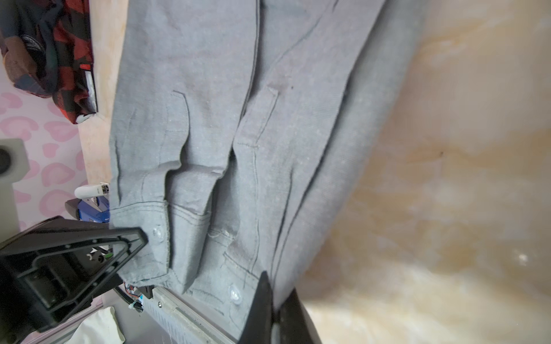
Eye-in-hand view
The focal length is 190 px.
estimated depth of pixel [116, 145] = 21.4 cm
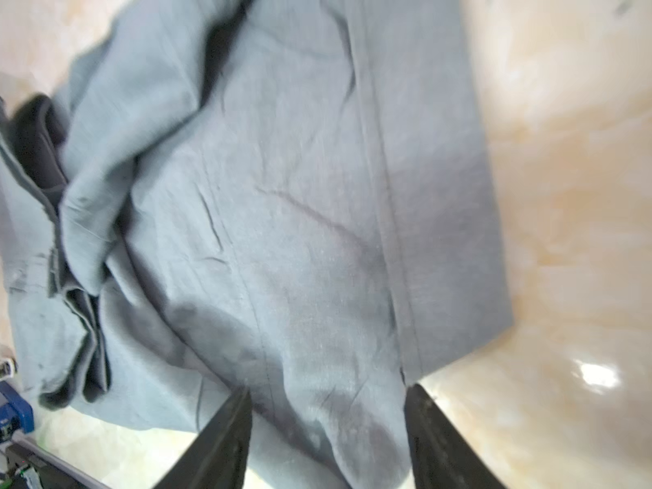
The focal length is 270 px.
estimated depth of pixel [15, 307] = 26.7 cm
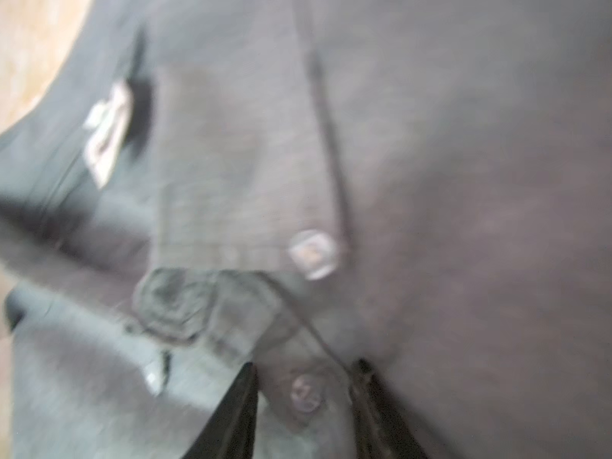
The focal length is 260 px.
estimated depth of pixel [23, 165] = 14.9 cm
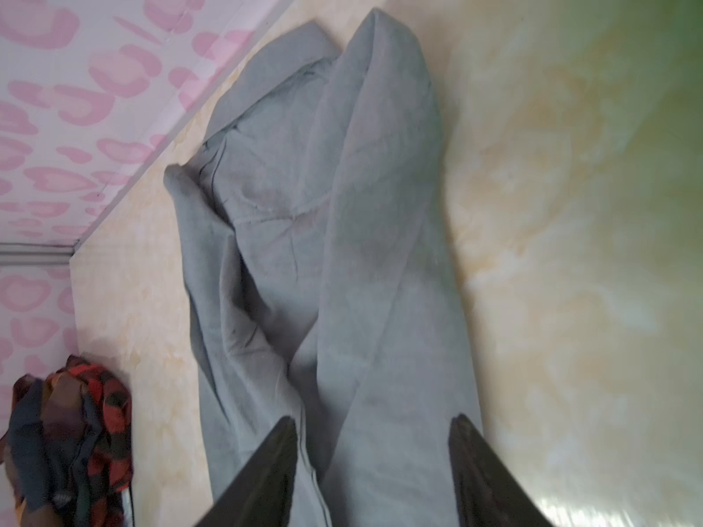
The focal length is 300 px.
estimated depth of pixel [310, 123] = 21.9 cm
